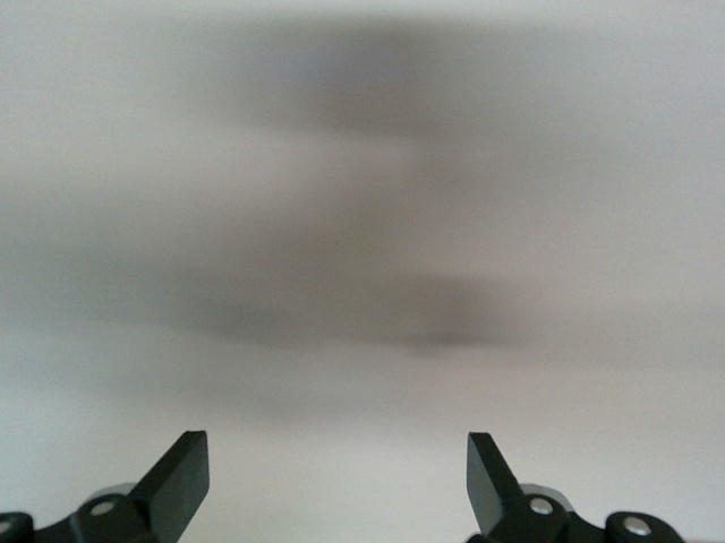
What's the distance from my viewpoint to the surface at [441, 341]? I need it in centimetres.
22.6
Let me know the depth of the surface at [96, 160]. I need it in centimetres.
17.6
What's the range from the camera to the surface at [476, 154]? I need it in centimetres.
17.2
Which is nearer to the camera, would you say: the surface at [604, 359] or the surface at [387, 115]?
surface at [387, 115]
What's the camera's distance to the surface at [410, 195]? I need it in centimetres.
18.2
